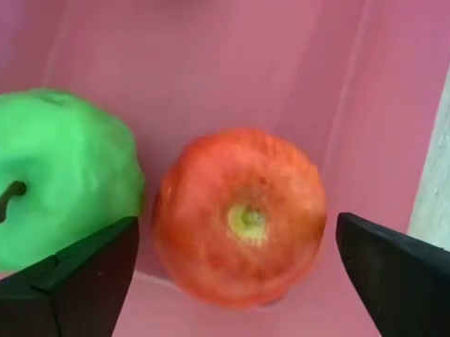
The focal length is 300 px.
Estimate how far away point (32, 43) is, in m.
0.165
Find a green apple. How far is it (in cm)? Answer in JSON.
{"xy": [37, 178], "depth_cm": 9.6}
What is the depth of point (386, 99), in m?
0.175
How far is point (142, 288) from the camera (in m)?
0.167
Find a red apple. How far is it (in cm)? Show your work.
Pixel: (238, 215)
Edge pixels: (206, 300), (271, 135)
Apparent span = √((271 − 206)² + (300 − 135)²) = 177 px
Physical span ≈ 6.1 cm
Distance from the camera = focal length × physical span ÷ apparent span = 300 × 6.1 ÷ 177 = 10.3 cm
